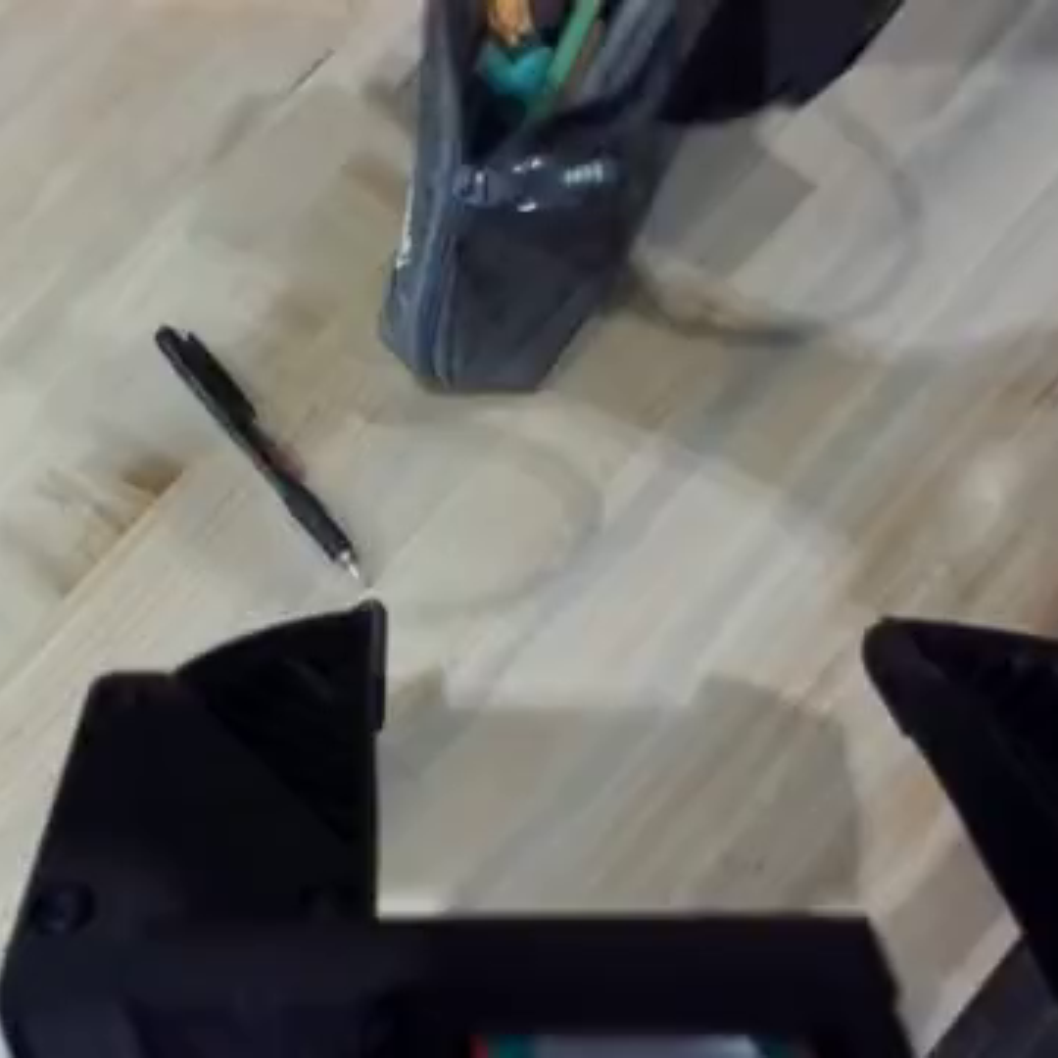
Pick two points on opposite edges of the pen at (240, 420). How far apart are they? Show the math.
Actual size ≈ 13.5 cm
Endpoints: (165, 326), (361, 569)
Size in pixels = √((361 − 165)² + (569 − 326)²) = 312 px
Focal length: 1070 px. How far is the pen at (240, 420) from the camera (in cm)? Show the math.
Depth = focal length × actual size / size in pixels = 1070 × 13.5 / 312 = 46.3 cm
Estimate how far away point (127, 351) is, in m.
0.461
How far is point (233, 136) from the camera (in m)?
0.476
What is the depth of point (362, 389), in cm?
45.1
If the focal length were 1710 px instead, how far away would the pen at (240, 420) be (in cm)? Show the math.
Depth = focal length × actual size / size in pixels = 1710 × 13.5 / 312 = 74.0 cm
